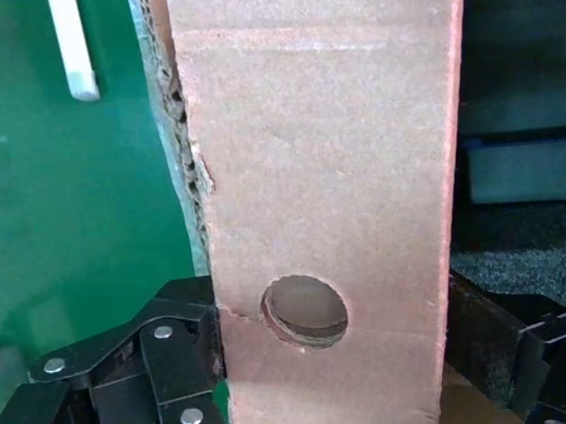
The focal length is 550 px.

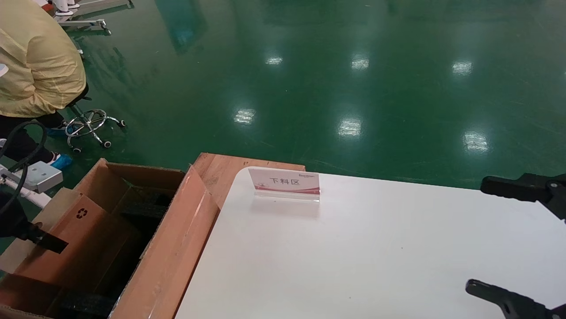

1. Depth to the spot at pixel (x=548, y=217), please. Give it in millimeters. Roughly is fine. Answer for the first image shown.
Approx. 333 millimeters.
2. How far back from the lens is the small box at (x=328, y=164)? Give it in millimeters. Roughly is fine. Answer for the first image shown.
Approx. 118 millimeters.
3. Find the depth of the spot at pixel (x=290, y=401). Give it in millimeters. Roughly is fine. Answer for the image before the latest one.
Approx. 137 millimeters.
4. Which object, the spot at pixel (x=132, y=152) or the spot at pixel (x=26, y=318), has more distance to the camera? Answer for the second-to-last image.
The spot at pixel (x=26, y=318).
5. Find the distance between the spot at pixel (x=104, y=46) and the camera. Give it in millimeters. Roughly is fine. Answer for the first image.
Approx. 1217 millimeters.
